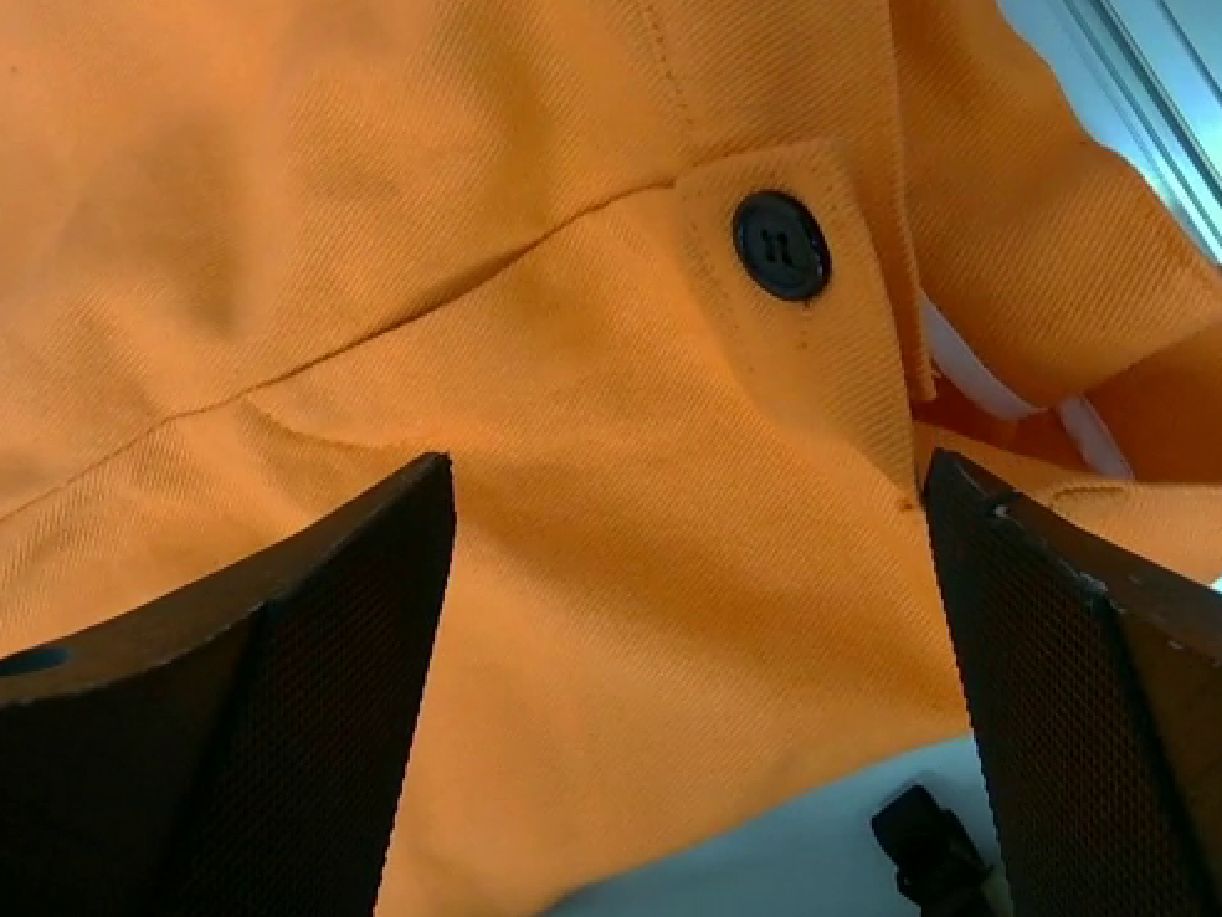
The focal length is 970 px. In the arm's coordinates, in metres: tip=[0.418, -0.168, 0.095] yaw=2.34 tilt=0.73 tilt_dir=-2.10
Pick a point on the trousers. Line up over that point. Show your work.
Trousers: pixel (356, 120)
Spot straight below the gripper: (749, 398)
Error right in the picture: about -0.089 m
Error up in the picture: about 0.059 m
Picture right, in the arm's axes = (cos(yaw), sin(yaw)) = (cos(2.34), sin(2.34)) = (-0.696, 0.718)
Picture up, in the arm's axes = (-sin(yaw), cos(yaw)) = (-0.718, -0.696)
Move = error right * picture right + error up * picture up = -0.089 * (-0.696, 0.718) + 0.059 * (-0.718, -0.696) = (0.020, -0.105) m
Target = tip + move = (0.418, -0.168) + (0.020, -0.105) = (0.438, -0.273) m
Length of the move = sqrt(0.020^2 + (-0.105)^2) = 0.107 m
Lined up already (within 0.02 m)? 0.107 >= 0.02, so no
